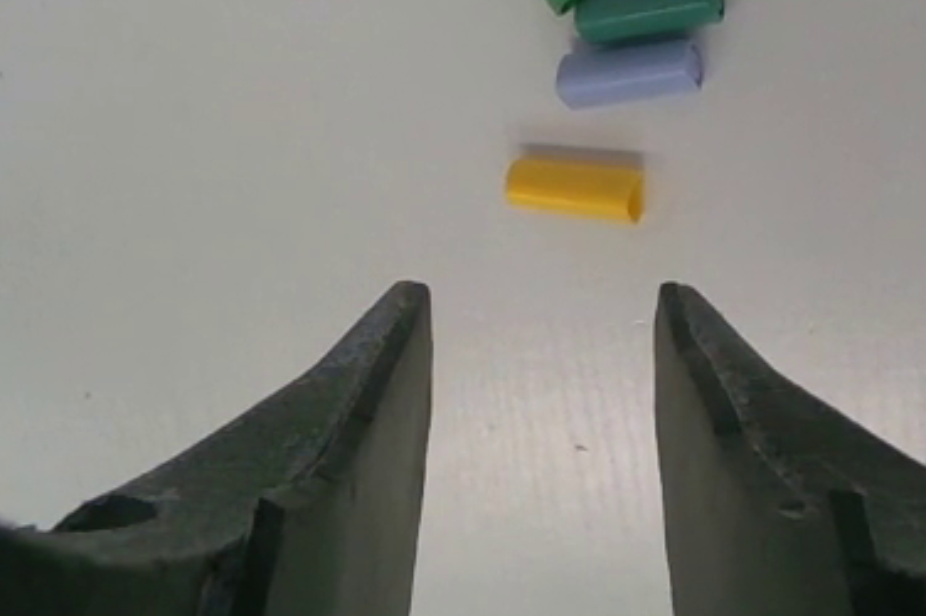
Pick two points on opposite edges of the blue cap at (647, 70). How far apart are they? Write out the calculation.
Real span ≈ 3.1 cm
Opposite edges: (556, 83), (700, 64)
Apparent span = √((700 - 556)² + (83 - 64)²) = 145 px
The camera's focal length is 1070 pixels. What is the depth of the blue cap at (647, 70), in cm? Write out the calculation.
Distance from the camera = focal length · real span / apparent span = 1070 · 3.1 / 145 = 22.9 cm
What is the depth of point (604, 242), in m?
0.246
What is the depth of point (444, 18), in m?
0.248
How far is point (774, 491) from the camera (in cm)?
7.9
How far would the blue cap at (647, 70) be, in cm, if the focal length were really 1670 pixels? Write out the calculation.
Distance from the camera = focal length · real span / apparent span = 1670 · 3.1 / 145 = 35.7 cm
